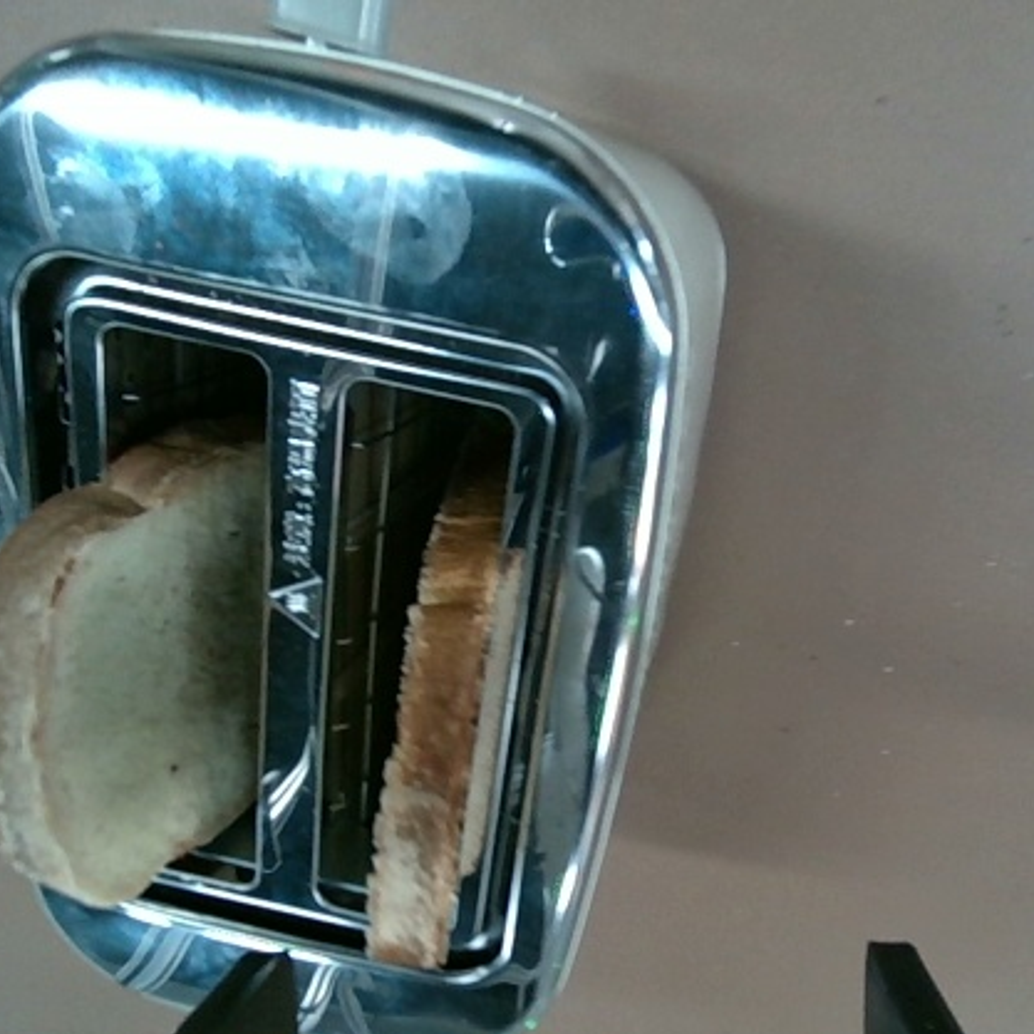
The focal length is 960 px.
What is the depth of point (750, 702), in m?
0.42
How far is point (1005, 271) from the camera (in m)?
0.34
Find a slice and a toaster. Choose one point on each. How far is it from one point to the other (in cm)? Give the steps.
Slice: at (107, 655), depth ≈ 19.6 cm
Toaster: at (355, 249), depth ≈ 17.7 cm
Difference across the image ≈ 9.5 cm
Depth difference = 19.6 - 17.7 = 1.9 cm
Distance = sqrt(difference across the image^2 + depth difference^2) = sqrt(9.5^2 + 1.9^2) = 9.7 cm
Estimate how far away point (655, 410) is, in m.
0.19
